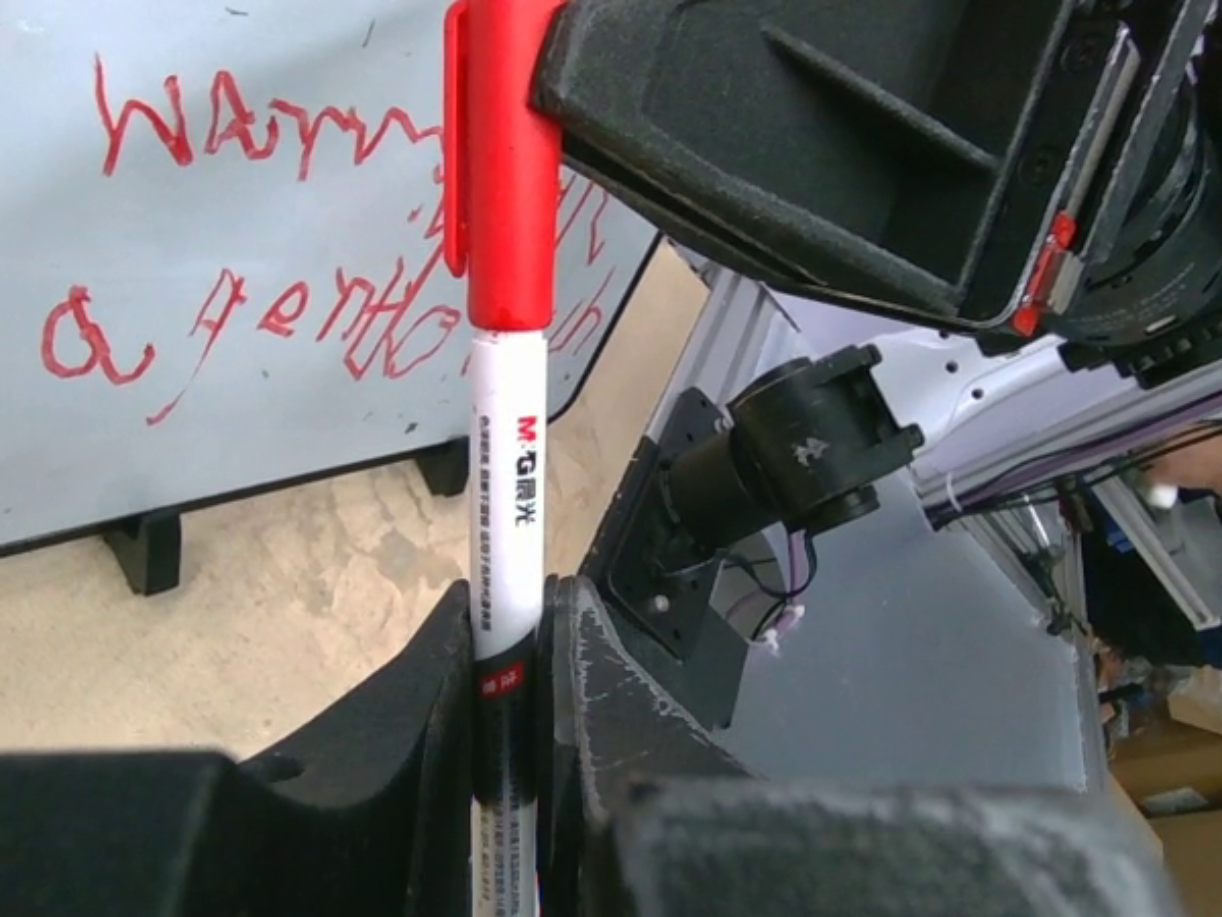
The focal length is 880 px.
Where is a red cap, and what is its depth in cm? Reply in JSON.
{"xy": [497, 135], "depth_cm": 10.3}
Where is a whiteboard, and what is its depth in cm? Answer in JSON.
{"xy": [202, 329], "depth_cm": 27.1}
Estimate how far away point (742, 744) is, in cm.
49.4
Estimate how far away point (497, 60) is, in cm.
10.1
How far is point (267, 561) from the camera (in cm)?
35.6
